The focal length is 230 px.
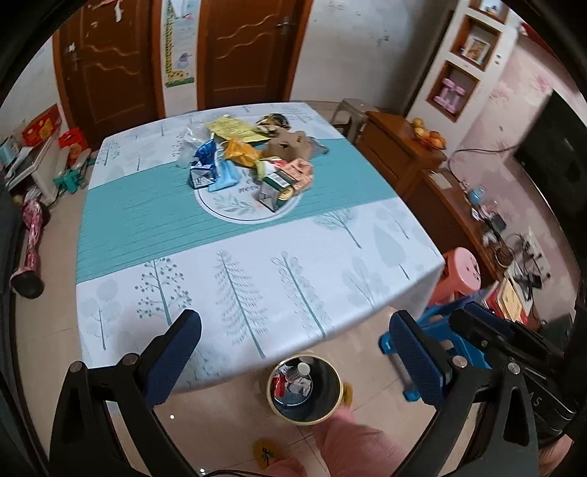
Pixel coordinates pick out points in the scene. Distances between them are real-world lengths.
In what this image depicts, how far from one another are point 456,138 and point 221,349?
5.527 feet

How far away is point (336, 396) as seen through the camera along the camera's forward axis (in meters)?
0.587

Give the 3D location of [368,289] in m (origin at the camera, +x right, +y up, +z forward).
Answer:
(0.115, -0.063, 0.328)

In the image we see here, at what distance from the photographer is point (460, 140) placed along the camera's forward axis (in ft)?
3.493

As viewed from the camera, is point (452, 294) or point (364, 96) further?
point (364, 96)

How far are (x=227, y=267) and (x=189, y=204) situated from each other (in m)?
0.140

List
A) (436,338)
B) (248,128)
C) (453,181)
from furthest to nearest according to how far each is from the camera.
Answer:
(453,181) → (436,338) → (248,128)

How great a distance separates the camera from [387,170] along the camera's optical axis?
128.6 centimetres

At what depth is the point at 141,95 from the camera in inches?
50.63

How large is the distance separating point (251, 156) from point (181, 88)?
167.3 centimetres

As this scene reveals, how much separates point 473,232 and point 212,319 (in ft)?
4.447

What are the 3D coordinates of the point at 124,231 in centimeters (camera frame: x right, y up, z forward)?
(-28.3, 2.8, 30.3)

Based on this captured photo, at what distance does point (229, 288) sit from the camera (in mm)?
293

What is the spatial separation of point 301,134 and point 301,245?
237 mm

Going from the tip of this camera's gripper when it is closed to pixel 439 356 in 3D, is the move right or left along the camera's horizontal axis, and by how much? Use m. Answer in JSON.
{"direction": "right", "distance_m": 0.059}

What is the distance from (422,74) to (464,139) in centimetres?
206.2

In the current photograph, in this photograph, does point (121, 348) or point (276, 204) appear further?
point (276, 204)

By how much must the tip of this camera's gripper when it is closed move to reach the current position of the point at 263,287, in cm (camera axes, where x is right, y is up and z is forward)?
(-3.9, -1.9, 17.3)

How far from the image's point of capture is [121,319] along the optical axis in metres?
0.235

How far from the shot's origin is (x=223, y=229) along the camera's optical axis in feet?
1.119

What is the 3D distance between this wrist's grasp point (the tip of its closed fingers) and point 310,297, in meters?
0.181

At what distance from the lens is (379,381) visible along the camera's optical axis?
84.2 cm

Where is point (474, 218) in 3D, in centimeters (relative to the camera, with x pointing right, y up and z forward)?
(112.0, 18.0, 105.3)

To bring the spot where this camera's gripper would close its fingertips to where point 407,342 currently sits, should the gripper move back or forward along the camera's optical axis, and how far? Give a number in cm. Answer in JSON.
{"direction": "back", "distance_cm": 4.2}

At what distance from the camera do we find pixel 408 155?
1.101 meters

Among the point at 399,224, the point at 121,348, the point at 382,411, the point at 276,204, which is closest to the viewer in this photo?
the point at 121,348

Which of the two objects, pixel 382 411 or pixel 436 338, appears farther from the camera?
pixel 382 411
